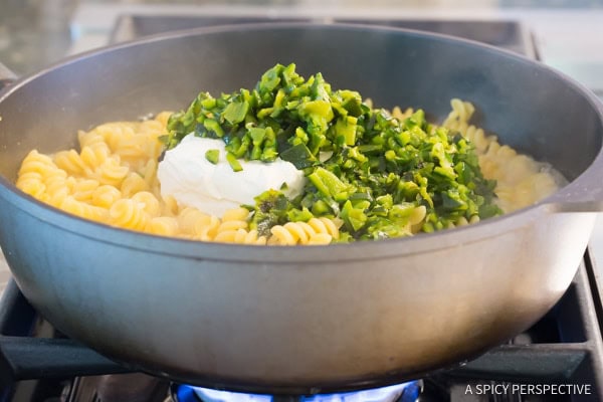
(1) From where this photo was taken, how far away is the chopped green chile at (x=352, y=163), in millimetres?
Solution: 589 millimetres.
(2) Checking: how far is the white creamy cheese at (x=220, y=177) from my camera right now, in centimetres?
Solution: 57.8 centimetres or so.
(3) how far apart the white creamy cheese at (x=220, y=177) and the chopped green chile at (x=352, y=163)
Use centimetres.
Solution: Straight line: 6.6 centimetres.
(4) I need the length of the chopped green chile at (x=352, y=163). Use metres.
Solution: I make the chopped green chile at (x=352, y=163) about 0.170 metres.
